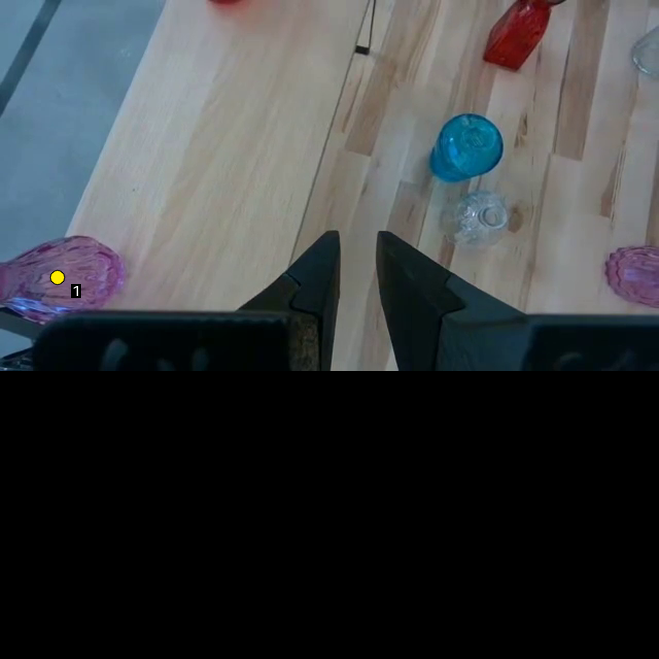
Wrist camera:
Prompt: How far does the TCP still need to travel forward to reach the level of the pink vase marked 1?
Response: about 93 millimetres

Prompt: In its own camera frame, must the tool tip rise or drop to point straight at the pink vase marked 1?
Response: down

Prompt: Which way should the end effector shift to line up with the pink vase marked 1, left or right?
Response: left

